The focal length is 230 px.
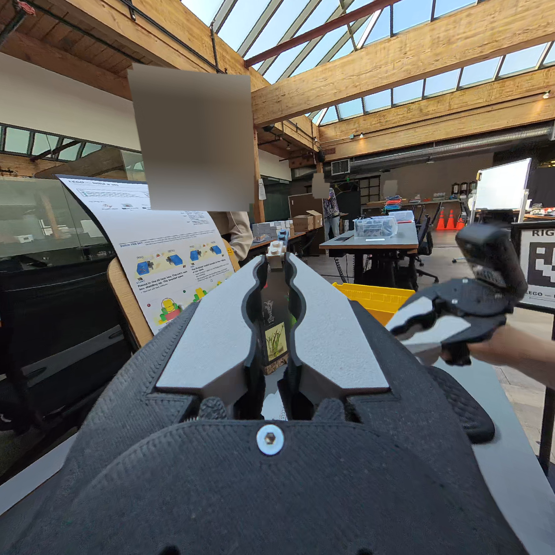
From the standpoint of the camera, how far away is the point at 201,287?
577 millimetres

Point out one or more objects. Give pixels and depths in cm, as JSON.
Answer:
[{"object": "instruction sheet", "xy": [168, 258], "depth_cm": 52.3}, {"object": "marker sign", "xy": [537, 264], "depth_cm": 78.9}]

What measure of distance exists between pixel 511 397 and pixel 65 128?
5.352m

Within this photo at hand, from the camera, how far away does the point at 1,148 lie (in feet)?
9.857

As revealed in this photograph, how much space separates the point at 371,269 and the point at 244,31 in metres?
5.014

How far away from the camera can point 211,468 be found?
4.6 cm

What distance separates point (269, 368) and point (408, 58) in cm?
484.9

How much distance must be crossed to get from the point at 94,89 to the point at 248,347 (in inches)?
203.35

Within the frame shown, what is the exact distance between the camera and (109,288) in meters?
1.160

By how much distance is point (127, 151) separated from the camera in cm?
398.9

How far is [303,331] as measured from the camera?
81mm

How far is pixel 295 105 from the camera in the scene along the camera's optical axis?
168.23 inches

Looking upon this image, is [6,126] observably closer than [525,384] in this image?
No

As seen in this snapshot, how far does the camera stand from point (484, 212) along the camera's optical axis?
3.813m

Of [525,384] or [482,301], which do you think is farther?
[525,384]

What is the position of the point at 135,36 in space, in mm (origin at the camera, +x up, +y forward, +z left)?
(2773, 2680, 1632)

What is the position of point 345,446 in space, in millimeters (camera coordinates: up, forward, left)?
(-36, 49, -14)

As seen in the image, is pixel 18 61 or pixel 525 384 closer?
pixel 525 384
